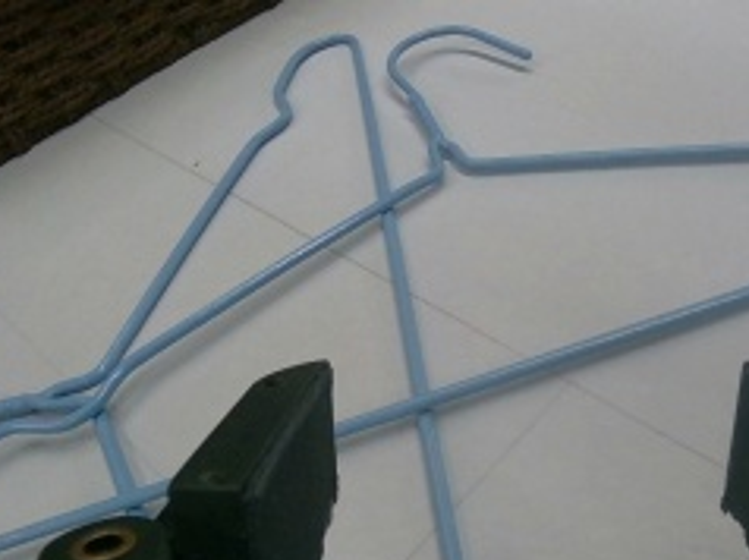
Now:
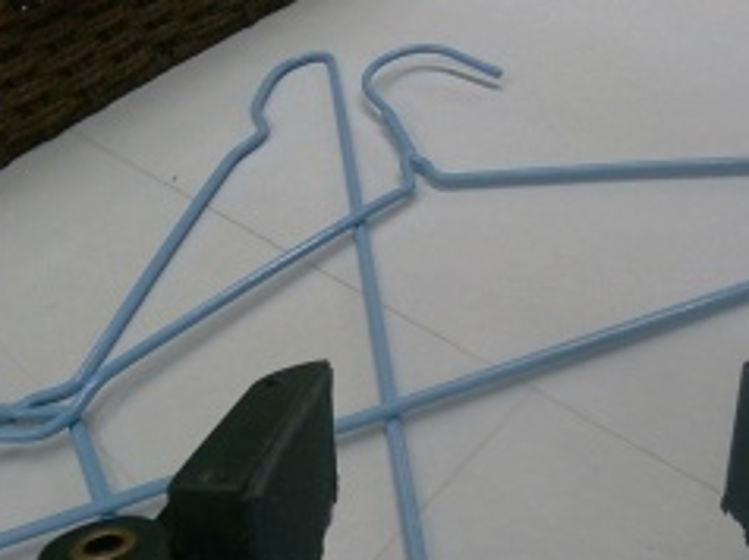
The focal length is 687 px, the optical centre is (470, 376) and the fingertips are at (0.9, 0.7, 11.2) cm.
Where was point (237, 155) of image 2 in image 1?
[260, 140]
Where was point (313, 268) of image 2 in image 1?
[339, 257]
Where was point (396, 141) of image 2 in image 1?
[423, 126]
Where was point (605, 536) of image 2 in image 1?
[647, 536]
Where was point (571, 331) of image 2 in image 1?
[608, 323]
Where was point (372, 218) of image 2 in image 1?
[400, 205]
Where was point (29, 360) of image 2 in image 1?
[53, 349]
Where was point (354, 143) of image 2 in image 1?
[379, 127]
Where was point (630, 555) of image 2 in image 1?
[674, 556]
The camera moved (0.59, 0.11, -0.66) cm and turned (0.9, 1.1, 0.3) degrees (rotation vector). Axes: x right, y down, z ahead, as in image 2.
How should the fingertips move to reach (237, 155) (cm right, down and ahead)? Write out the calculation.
Match in image 1: (260, 140)
Lens distortion: small
Without the rotation = (260, 140) rotated by (-0.9, -1.1, -0.3) degrees = (245, 152)
Shift in x = 245 - 237 = 8 px, too small to triangulate
Depth by eye: about 29.7 cm
Right of the camera = (x - centre x) * depth / focal length = (237 - 470) * 29.7 / 687 = -10.1 cm
Down from the camera = (y - centre y) * depth / focal length = (155 - 376) * 29.7 / 687 = -9.6 cm
Offset = (right, down, depth) - fingertips = (-10.1, -9.6, 29.7) - (0.9, 0.7, 11.2) = (-11.0, -10.3, 18.5) cm
Between the fingers? no
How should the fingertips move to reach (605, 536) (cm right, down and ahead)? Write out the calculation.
Match in image 1: (647, 536)
Lens distortion: small
Without the rotation = (647, 536) rotated by (-0.9, -1.1, -0.3) degrees = (635, 546)
Shift in x = 635 - 605 = 30 px
Pixels from centre = 635 - 470 = 165 px
Depth = (focal length * move right - pixels from centre * move ahead) / shift = (687 * 0.59 - 165 * (-0.66)) / 30 = (405.33 - (-108.9)) / 30 = 514.23 / 30 = 17.1 cm
Right of the camera = (x - centre x) * depth / focal length = (605 - 470) * 17.1 / 687 = 3.4 cm
Down from the camera = (y - centre y) * depth / focal length = (536 - 376) * 17.1 / 687 = 4.0 cm
Offset = (right, down, depth) - fingertips = (3.4, 4.0, 17.1) - (0.9, 0.7, 11.2) = (2.5, 3.3, 5.9) cm
Between the fingers? no
